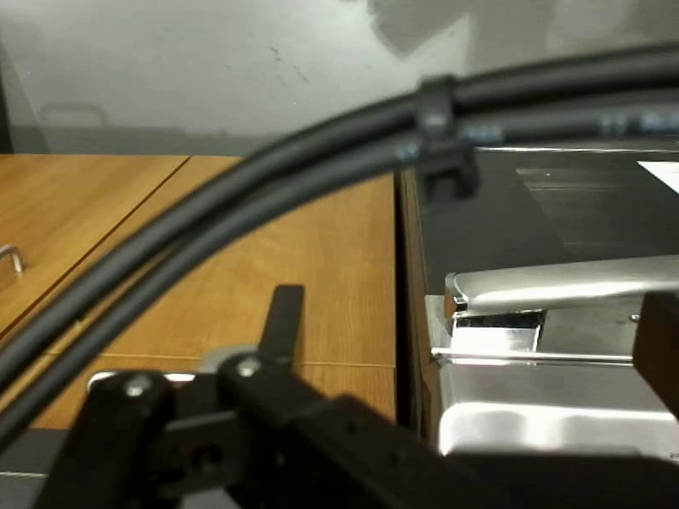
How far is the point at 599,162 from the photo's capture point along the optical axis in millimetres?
705

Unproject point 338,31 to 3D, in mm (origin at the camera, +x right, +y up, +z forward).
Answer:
(-1, 400, 1108)

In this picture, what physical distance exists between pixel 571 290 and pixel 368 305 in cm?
26.5

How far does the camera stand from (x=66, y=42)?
3.900 feet

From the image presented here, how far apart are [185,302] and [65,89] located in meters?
0.810

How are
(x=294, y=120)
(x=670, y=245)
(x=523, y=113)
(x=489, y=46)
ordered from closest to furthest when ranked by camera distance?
(x=523, y=113) < (x=670, y=245) < (x=489, y=46) < (x=294, y=120)

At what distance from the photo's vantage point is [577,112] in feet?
0.286

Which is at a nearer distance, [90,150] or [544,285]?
[544,285]

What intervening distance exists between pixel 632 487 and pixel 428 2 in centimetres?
109.0

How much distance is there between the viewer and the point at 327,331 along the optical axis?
0.561 m

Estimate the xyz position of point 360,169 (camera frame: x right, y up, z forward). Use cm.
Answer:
(0.3, 1.4, 10.0)

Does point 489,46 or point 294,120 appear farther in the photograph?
point 294,120

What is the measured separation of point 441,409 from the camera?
0.271 metres

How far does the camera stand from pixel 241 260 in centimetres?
70.7

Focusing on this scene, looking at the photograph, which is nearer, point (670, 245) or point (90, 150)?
point (670, 245)

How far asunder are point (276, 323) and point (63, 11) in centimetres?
123.5

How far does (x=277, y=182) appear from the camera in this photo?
105 millimetres

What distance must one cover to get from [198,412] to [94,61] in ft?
4.048

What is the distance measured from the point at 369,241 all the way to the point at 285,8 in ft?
1.869

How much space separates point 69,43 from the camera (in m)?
1.188

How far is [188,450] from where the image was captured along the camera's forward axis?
11.0 cm

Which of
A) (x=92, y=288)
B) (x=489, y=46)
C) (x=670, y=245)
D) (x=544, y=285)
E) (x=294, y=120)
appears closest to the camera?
(x=92, y=288)

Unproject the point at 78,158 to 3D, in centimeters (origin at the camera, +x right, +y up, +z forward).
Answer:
(-47.2, 17.4, 114.0)
